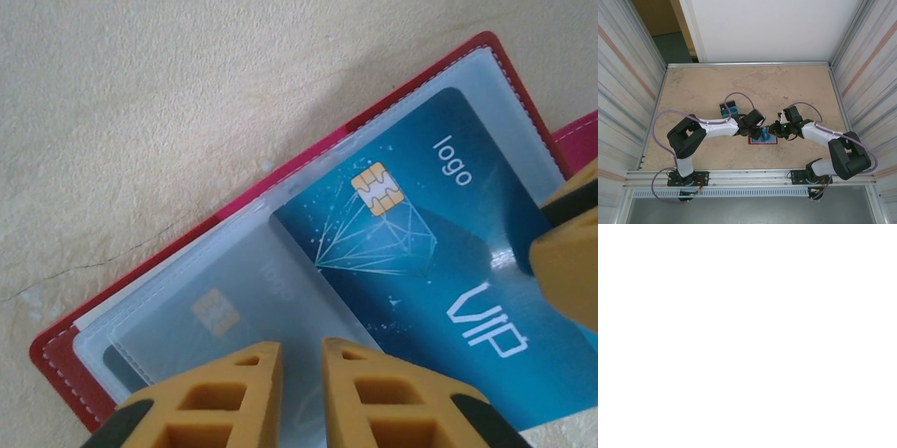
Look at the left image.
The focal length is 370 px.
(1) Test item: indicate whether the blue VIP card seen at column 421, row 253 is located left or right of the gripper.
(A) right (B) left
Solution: A
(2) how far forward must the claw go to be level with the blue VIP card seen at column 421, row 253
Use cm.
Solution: 0.6 centimetres
